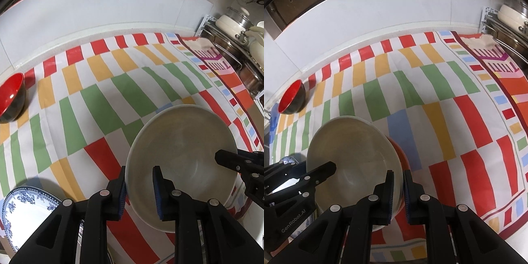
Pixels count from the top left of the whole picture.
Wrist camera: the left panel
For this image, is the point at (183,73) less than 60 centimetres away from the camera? Yep.
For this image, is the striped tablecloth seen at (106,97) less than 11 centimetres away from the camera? Nope.
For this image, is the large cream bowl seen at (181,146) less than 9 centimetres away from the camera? Nope.
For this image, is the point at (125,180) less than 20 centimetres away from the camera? Yep.
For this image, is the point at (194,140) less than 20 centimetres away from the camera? Yep.
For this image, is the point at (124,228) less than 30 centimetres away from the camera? Yep.
